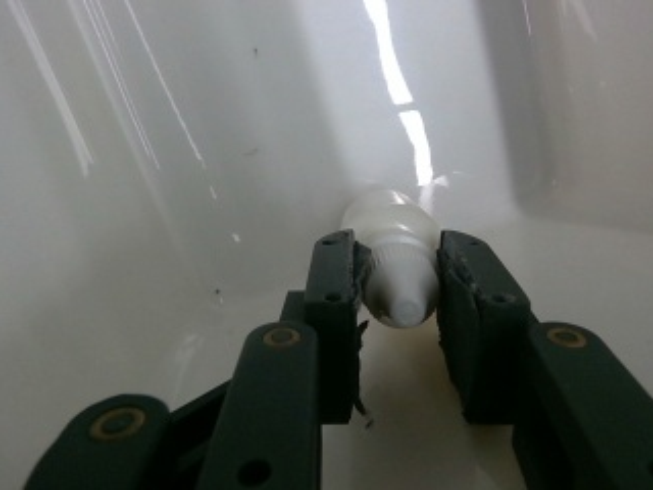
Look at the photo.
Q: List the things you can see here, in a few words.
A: Gripper fingers, small bottle, glossy white container
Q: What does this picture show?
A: It shows the dark jaws of a gripper on either side of a small white bottle with a ribbed, tapered cap, against a glossy white surface.
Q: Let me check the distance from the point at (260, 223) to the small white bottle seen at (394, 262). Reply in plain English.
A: They're about 3.4 inches apart.
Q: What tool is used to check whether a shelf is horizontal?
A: A spirit level
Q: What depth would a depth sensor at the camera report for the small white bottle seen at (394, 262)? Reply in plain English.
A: Its depth is about 3.9 inches.
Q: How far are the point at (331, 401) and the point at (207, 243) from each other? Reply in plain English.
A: Around 4.2 inches.
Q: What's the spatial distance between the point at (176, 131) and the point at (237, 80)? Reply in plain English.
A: About 1.1 inches, straight-line.
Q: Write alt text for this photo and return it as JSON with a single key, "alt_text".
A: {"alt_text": "A black two-fingered gripper around the cap of a small white bottle lying in a shiny white container"}
